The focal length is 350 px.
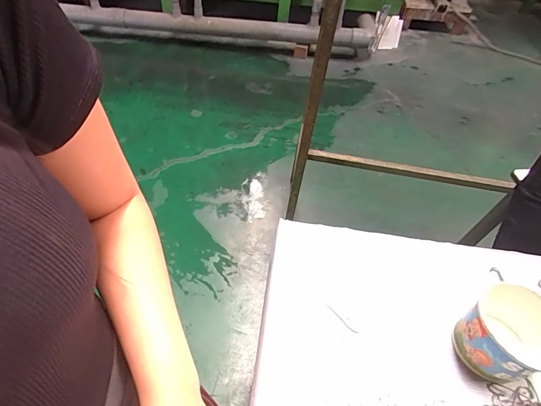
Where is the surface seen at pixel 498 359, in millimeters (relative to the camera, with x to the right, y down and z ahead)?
(235, 162, 376)

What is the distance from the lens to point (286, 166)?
6.049 ft

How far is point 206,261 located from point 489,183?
3.721 ft

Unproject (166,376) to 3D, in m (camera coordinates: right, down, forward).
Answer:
(-0.075, 0.124, 0.243)

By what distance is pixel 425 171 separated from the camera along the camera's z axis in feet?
4.63

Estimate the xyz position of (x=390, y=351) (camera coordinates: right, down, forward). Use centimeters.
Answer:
(14.0, 17.5, 41.8)

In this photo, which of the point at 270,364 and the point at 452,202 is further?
the point at 452,202

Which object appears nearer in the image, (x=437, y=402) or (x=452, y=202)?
(x=437, y=402)

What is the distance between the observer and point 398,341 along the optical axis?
42.7 cm

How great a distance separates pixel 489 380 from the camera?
1.346 feet

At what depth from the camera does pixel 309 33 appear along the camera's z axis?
8.334ft

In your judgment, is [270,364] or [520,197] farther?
[520,197]

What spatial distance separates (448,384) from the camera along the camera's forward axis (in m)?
0.41

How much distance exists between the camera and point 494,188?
4.673 ft

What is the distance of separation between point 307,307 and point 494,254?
30.0 cm

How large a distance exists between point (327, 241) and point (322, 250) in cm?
1.8

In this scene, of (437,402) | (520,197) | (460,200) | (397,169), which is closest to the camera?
(437,402)

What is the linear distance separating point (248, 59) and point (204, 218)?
1641mm

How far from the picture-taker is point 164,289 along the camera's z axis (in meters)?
0.30

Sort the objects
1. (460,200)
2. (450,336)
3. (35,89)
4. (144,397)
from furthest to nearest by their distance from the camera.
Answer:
1. (460,200)
2. (450,336)
3. (144,397)
4. (35,89)

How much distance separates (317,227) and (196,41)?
2540 mm

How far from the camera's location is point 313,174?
167.6 cm

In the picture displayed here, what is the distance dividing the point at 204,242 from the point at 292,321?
1.07 m
